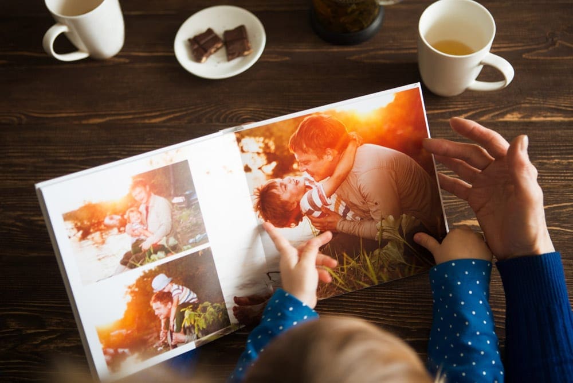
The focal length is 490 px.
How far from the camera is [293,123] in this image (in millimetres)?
628

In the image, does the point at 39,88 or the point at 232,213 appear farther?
the point at 39,88

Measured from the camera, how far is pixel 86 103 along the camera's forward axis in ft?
2.43

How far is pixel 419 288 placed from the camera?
0.66m

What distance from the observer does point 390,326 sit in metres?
0.65

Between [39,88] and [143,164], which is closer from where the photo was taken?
[143,164]

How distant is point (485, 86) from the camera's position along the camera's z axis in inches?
27.2

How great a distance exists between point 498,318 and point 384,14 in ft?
1.55

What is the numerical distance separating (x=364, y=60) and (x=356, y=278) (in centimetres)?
33

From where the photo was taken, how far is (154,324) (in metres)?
0.61

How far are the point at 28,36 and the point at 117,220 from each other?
39 cm

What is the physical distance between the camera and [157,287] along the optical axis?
61 cm

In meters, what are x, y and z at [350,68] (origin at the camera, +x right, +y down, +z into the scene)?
(0.10, -0.19, 0.74)

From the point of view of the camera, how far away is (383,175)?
637 millimetres

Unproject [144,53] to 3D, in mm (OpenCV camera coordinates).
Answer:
(-218, -213, 759)

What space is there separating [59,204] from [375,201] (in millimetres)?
386

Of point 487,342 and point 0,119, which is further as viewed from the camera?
point 0,119

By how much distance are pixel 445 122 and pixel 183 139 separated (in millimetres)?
379

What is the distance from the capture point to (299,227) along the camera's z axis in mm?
635

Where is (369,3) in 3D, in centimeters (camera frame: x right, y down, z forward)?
(12, -27, 70)

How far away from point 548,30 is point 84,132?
71 cm
